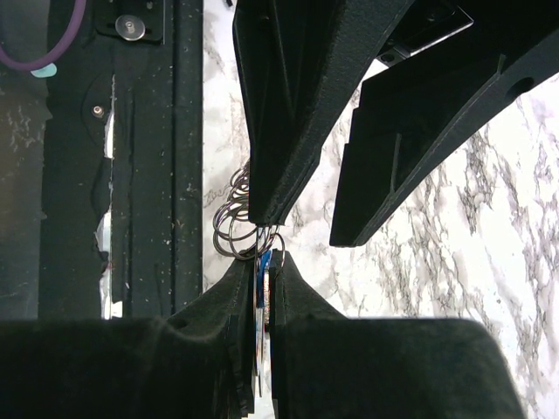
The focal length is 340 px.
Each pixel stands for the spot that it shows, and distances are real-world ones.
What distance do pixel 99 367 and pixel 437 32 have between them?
5.78 inches

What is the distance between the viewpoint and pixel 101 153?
1.162 ft

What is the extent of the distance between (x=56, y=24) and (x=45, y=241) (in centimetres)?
22.7

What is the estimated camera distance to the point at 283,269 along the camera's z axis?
114 mm

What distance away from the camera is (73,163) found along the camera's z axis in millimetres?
345

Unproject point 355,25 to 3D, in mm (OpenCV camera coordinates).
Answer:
(18, -45, 82)

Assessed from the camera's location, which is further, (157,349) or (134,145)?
(134,145)

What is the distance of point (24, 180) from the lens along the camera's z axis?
33.1 centimetres

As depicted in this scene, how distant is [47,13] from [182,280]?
313 mm

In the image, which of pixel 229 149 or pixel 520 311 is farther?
pixel 520 311

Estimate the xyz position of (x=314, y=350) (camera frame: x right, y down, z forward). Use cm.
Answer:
(0.3, 1.3, 3.2)

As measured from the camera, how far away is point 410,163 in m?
0.12

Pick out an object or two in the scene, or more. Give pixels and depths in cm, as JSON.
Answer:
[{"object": "blue key", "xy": [261, 288], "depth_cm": 11.8}]

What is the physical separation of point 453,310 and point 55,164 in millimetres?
511

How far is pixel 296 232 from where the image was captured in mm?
409

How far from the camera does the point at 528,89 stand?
0.360ft

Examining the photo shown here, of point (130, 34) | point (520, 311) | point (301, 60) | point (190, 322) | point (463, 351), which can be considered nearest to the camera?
point (463, 351)

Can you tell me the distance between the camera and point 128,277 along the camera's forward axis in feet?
1.15
